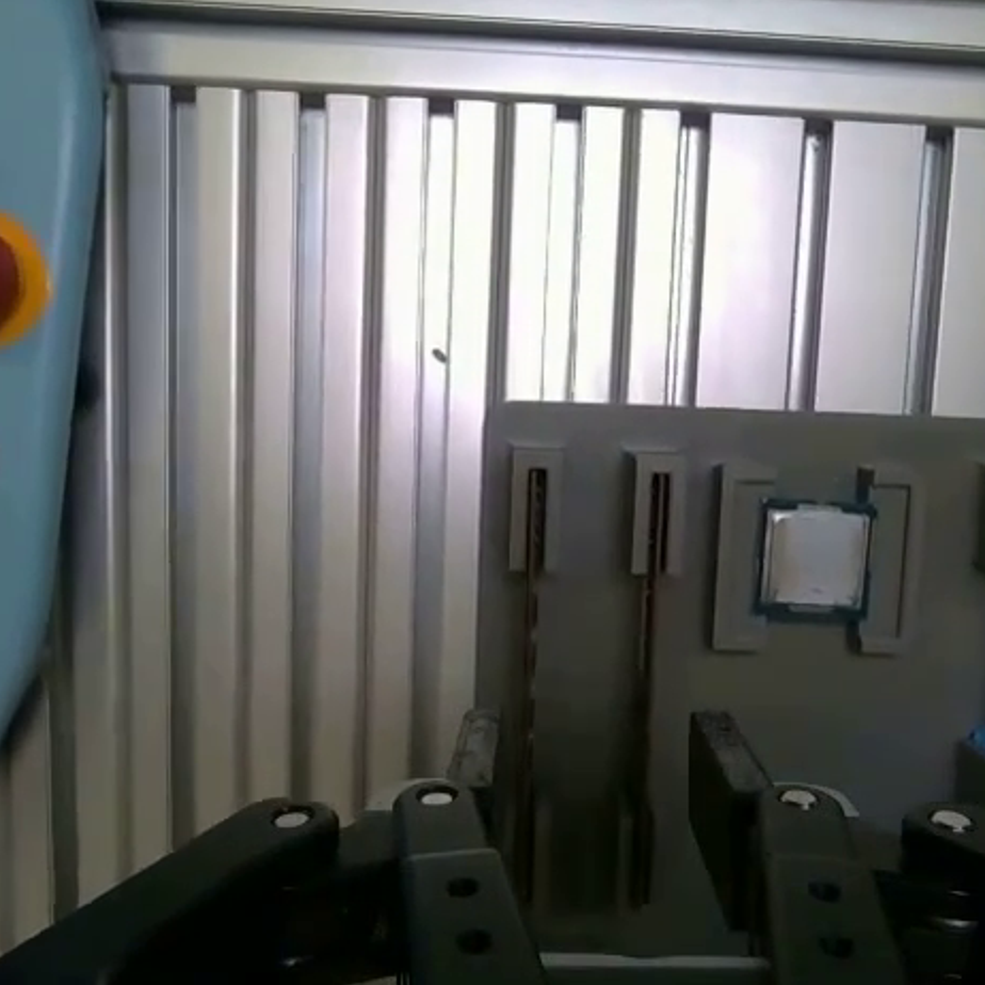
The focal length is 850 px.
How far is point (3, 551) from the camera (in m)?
0.238
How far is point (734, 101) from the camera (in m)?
0.261
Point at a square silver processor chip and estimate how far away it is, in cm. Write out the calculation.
Pixel: (817, 546)
Endpoints: (763, 555), (867, 563)
Size in the image = sqrt((867 - 763)^2 + (563 - 555)^2) = 104 px
Real size: about 3.3 cm
Depth = focal length * real size / size in the image = 850 * 3.3 / 104 = 27.0 cm
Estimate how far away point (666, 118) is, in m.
0.263
